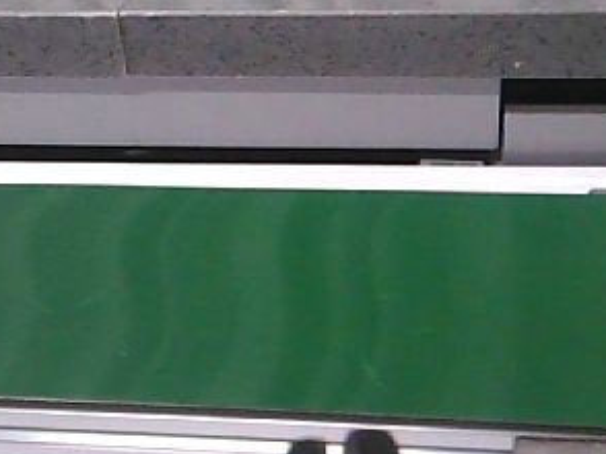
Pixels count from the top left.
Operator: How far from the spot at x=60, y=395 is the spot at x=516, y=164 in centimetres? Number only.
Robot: 37.5
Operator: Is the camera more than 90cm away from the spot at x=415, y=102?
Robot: No.
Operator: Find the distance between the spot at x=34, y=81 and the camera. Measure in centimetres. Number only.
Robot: 62.8
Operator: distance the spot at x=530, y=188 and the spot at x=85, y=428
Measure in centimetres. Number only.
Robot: 34.1
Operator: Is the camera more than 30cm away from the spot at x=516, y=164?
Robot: Yes.
